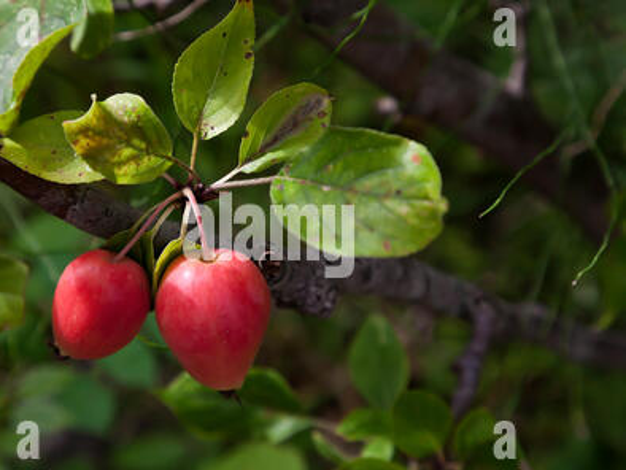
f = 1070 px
Prompt: What distance is there between the fruit stem located at x=199, y=224 and the red crab apple located at x=213, y=316?
Response: Around 0.9 inches.

Prompt: How far from the camera would you say the fruit stem located at x=199, y=224 is?
Response: Around 10.1 inches.

Prompt: From where this photo was taken, how far away is the green leaf located at x=366, y=186?
Response: Around 9.9 inches.

Prompt: Please tell me the depth of the red crab apple located at x=213, y=316 as seen from the camera.
Response: Around 10.0 inches.

Prompt: Nearer to camera: the spot at x=196, y=296, or the spot at x=374, y=275?
Response: The spot at x=196, y=296.

Prompt: Could you estimate how far the spot at x=129, y=245 is from the camera?
Response: Around 10.5 inches.

